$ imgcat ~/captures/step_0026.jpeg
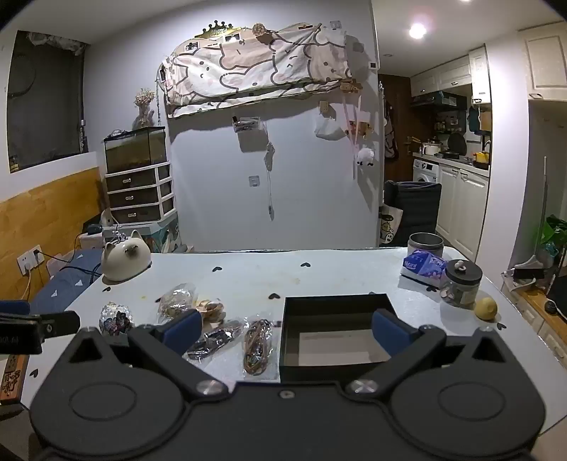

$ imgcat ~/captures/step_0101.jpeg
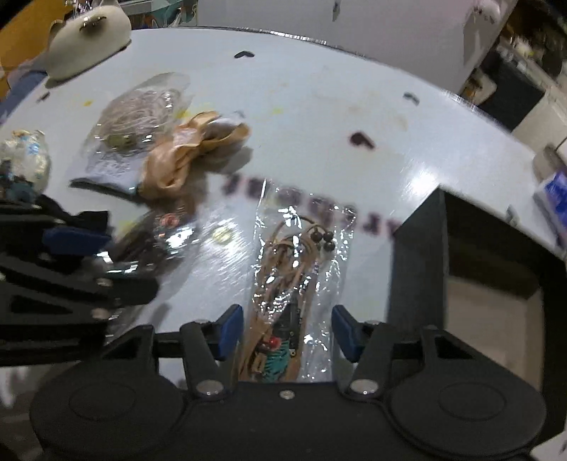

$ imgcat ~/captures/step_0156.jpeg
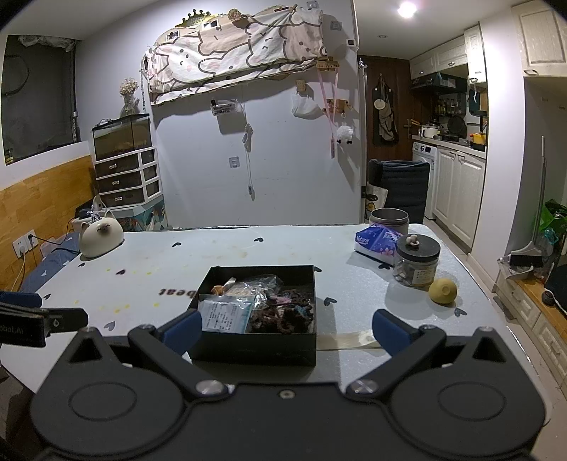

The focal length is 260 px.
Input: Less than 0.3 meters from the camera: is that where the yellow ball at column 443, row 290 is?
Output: No
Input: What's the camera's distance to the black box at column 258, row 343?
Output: Roughly 0.342 meters.
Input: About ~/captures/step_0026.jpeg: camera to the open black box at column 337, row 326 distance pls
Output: The camera is 0.508 meters from the open black box at column 337, row 326.
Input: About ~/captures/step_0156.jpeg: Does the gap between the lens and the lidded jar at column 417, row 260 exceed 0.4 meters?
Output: Yes
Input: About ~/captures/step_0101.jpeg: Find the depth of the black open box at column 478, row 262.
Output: It's 0.203 meters away.
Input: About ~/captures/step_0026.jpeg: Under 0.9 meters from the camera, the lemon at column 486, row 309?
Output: Yes
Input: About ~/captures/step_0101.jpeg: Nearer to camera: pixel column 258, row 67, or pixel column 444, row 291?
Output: Going with pixel column 444, row 291.
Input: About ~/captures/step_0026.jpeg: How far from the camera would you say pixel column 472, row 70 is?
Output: Pixel column 472, row 70 sits about 1.481 meters away.
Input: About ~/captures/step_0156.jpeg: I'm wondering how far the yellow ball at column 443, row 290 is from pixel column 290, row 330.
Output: About 0.312 meters apart.
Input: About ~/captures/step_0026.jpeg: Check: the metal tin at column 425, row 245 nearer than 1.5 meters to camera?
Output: Yes
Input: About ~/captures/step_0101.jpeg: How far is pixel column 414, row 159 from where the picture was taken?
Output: The camera is 0.266 meters from pixel column 414, row 159.
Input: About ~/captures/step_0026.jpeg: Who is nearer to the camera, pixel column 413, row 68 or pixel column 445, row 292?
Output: Pixel column 445, row 292, I think.
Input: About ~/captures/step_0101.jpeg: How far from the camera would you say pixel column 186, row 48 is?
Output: The camera is 0.314 meters from pixel column 186, row 48.
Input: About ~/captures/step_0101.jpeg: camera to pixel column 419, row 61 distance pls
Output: Roughly 0.769 meters.
